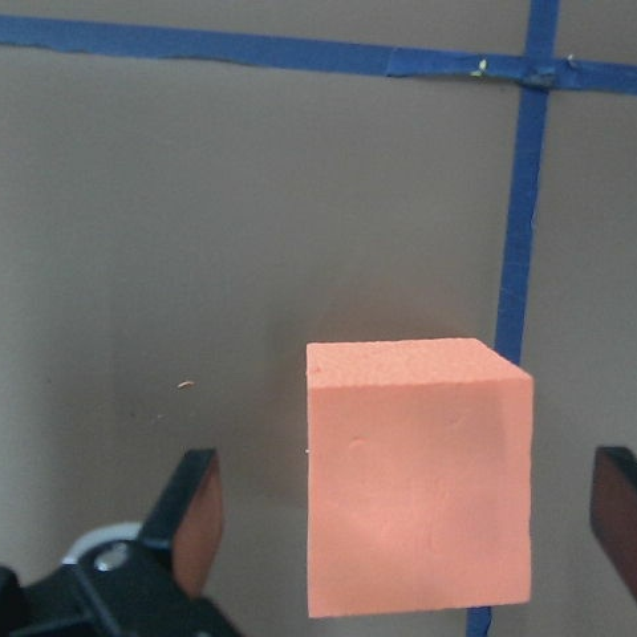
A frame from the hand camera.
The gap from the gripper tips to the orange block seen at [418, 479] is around 5 millimeters.
